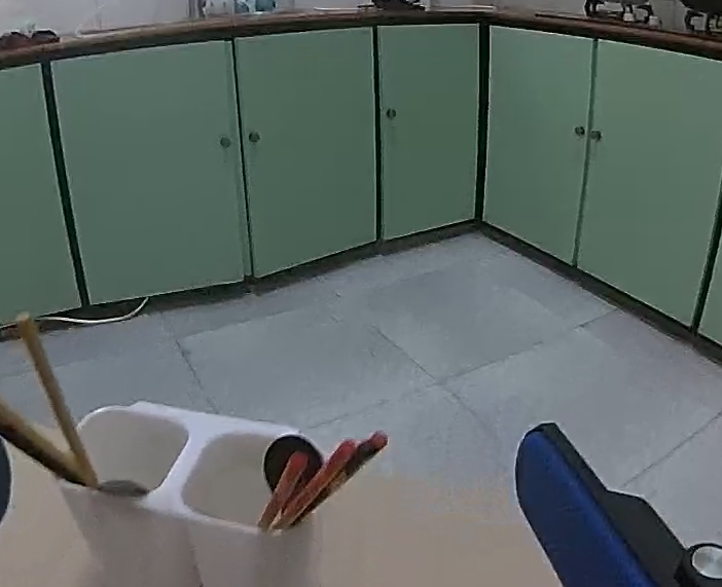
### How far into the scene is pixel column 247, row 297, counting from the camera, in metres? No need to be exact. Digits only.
1.81

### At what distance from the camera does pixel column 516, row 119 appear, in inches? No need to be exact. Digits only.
76

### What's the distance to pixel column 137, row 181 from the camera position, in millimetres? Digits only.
1528

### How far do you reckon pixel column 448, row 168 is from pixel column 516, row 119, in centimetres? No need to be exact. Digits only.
28

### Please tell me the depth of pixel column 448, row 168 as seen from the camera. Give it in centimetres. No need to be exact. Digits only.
206

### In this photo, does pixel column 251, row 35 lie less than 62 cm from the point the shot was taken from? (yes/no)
no

